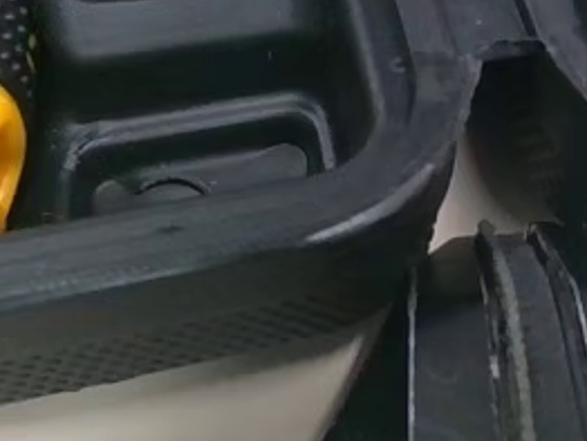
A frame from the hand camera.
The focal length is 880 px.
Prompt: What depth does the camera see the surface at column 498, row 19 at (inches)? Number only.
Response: 3.1

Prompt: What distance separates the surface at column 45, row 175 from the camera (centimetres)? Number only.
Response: 9.9

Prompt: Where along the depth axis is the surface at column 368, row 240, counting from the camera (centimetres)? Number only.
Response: 7.3

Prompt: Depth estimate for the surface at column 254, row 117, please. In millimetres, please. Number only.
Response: 101

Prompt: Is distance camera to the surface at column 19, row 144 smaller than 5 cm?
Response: No.

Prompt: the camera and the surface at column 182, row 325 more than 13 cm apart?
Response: No.

